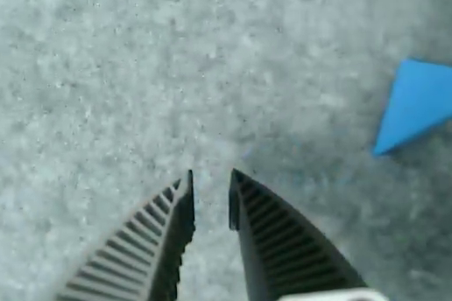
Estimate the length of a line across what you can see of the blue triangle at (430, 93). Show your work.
Physical size ≈ 2.1 cm
Endpoints: (413, 59), (444, 119)
Size in pixels = sqrt((444 - 413)^2 + (119 - 59)^2) = 68 px
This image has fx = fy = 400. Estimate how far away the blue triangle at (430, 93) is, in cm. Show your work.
Depth = focal length * physical size / size in pixels = 400 * 2.1 / 68 = 12.4 cm
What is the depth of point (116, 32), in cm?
15.8
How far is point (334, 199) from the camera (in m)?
0.131
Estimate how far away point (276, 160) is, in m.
0.137
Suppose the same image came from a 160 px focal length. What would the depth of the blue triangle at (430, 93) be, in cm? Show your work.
Depth = focal length * physical size / size in pixels = 160 * 2.1 / 68 = 4.9 cm
